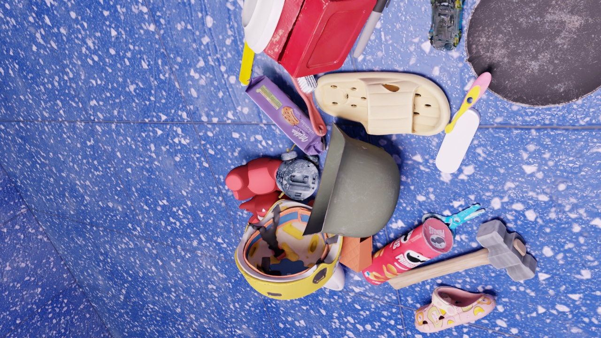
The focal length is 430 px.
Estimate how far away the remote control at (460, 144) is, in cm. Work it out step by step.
Edge pixels: (472, 107), (442, 172)
Real span across the view ≈ 12.5 cm
Apparent span = √((472 − 442)² + (172 − 107)²) = 72 px
Depth = focal length × real span / apparent span = 430 × 12.5 / 72 = 74.7 cm
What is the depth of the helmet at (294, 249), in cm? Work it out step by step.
Edge pixels: (235, 250), (341, 250)
Real span across the view ≈ 22.5 cm
Apparent span = 341 − 235 = 106 px
Depth = focal length × real span / apparent span = 430 × 22.5 / 106 = 91.3 cm
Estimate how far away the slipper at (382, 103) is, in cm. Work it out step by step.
Edge pixels: (315, 101), (449, 103)
Real span across the view ≈ 23.9 cm
Apparent span = √((449 − 315)² + (103 − 101)²) = 134 px
Depth = focal length × real span / apparent span = 430 × 23.9 / 134 = 76.7 cm
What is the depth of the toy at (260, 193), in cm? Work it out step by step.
Edge pixels: (254, 159), (253, 222)
Real span across the view ≈ 15.2 cm
Apparent span = √((254 − 253)² + (222 − 159)²) = 63 px
Depth = focal length × real span / apparent span = 430 × 15.2 / 63 = 103.7 cm
